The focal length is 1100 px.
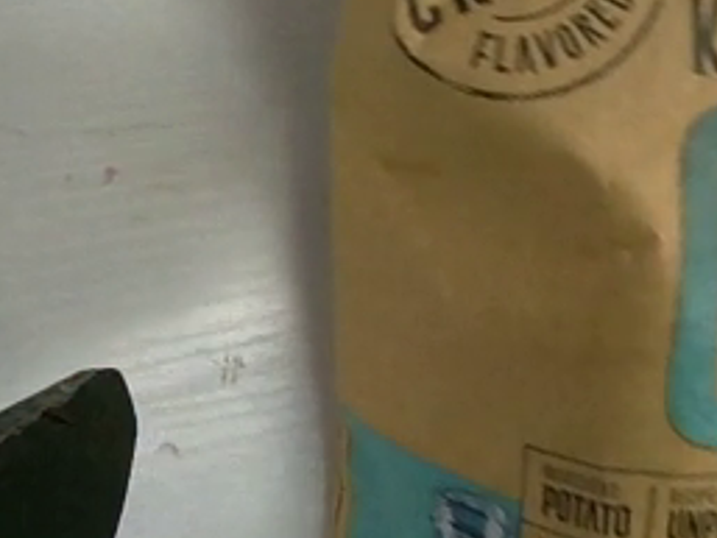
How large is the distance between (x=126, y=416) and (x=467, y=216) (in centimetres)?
6.2

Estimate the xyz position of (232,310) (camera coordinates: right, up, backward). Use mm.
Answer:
(-24, -8, -218)

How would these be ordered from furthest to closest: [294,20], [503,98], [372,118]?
[294,20] > [372,118] > [503,98]

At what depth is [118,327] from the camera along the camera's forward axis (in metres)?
0.211

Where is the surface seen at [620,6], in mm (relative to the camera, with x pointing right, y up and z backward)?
(38, 38, -158)

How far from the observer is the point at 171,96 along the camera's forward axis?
205 millimetres

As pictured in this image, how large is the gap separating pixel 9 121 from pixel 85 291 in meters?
0.033

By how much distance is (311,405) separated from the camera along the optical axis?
229 millimetres

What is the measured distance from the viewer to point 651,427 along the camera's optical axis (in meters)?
0.167

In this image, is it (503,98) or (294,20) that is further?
(294,20)

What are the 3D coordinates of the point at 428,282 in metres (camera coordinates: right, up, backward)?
(0.012, -0.002, -0.188)

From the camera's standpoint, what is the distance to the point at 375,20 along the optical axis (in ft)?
0.553

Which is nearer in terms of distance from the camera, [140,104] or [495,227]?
[495,227]

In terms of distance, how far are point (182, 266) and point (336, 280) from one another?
29mm

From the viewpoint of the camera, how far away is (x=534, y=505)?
0.181m

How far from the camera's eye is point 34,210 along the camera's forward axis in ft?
0.659

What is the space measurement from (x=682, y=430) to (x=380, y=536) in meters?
0.075

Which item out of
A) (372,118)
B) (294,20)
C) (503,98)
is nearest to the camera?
(503,98)

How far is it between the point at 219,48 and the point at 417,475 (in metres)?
0.087

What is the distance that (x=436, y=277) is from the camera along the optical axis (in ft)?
0.611

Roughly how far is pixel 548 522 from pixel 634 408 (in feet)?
0.089

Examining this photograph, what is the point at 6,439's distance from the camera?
11.9cm

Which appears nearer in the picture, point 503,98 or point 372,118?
point 503,98
